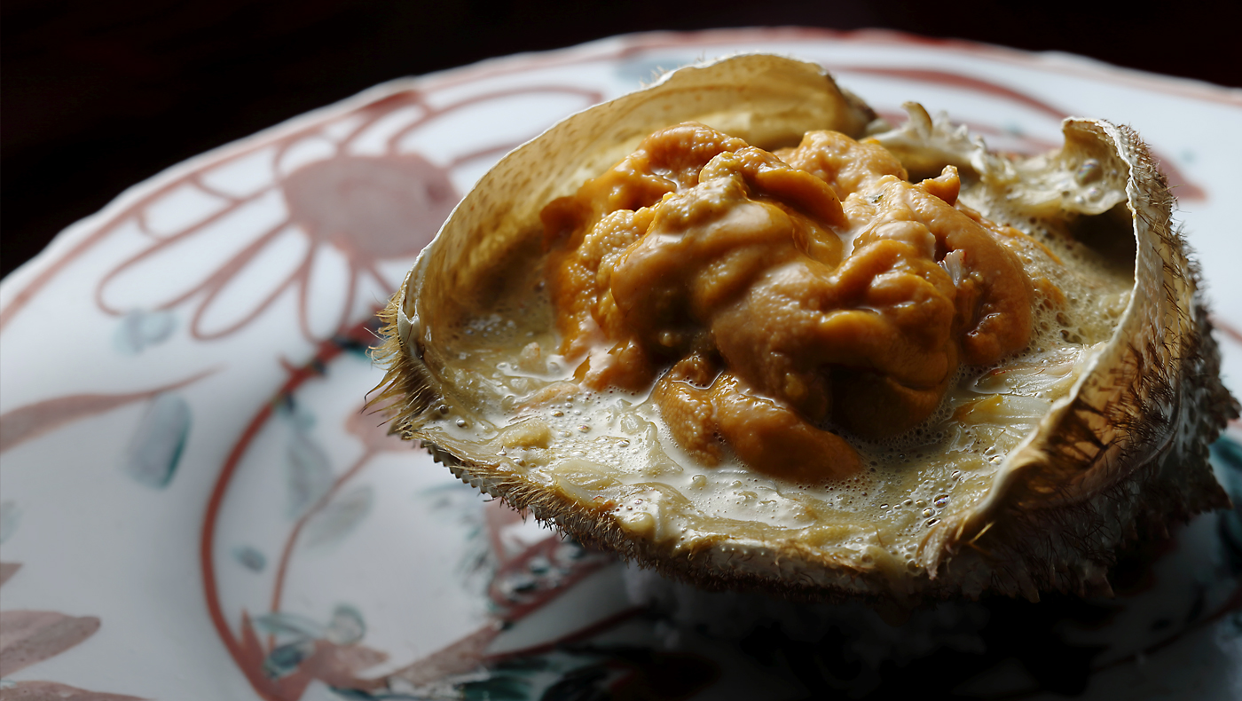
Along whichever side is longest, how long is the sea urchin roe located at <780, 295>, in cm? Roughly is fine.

Approx. 5 cm.

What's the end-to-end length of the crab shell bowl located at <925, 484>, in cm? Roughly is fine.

Approx. 10 cm.

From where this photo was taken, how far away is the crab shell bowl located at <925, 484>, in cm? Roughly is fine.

Approx. 16 cm.

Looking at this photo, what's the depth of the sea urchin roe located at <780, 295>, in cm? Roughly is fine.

Approx. 15 cm.

